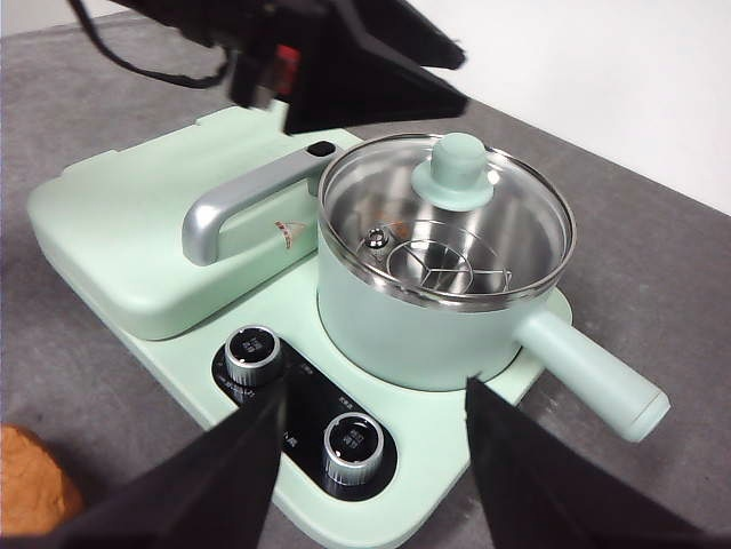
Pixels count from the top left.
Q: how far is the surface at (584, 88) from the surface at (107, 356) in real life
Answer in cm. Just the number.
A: 58.6
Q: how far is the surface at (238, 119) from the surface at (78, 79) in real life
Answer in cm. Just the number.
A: 33.0
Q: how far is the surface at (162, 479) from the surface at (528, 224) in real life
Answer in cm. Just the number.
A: 29.7
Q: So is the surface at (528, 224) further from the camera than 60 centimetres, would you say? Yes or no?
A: No.
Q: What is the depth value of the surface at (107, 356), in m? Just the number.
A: 0.379
